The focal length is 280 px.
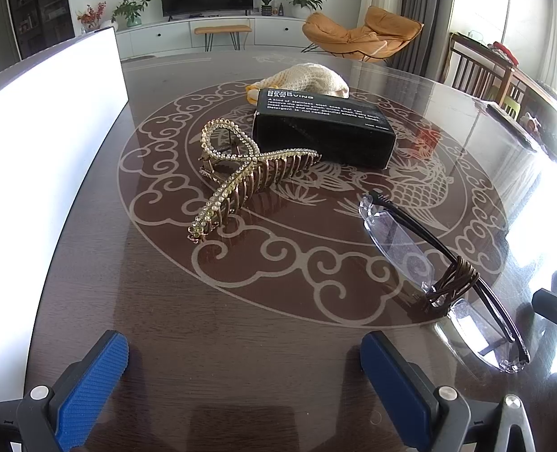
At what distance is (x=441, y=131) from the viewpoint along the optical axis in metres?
0.30

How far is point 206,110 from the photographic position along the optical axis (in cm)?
25.5

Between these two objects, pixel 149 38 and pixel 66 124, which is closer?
pixel 66 124

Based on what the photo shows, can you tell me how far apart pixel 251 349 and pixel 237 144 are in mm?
125

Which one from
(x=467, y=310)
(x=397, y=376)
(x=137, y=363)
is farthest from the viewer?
(x=467, y=310)

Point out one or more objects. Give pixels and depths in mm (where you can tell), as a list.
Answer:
- brown woven band [447,278]
- dark glass-topped table [231,325]
- cream cloth pouch [306,79]: 240 mm

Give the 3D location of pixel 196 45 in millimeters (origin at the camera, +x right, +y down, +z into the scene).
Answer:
(-711, -1768, 2175)

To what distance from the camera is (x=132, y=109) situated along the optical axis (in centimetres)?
26.0

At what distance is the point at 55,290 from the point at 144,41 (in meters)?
2.90

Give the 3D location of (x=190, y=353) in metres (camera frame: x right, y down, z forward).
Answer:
(-0.037, 0.054, 0.105)

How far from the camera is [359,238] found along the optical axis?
158 millimetres

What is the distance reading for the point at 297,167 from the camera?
18.3 cm

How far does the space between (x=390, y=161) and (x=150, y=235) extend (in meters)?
0.20

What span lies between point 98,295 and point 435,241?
0.18 m

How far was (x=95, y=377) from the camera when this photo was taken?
6.8 centimetres

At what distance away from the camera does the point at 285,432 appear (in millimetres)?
87

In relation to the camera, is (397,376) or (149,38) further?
(149,38)

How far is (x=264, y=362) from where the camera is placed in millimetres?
106
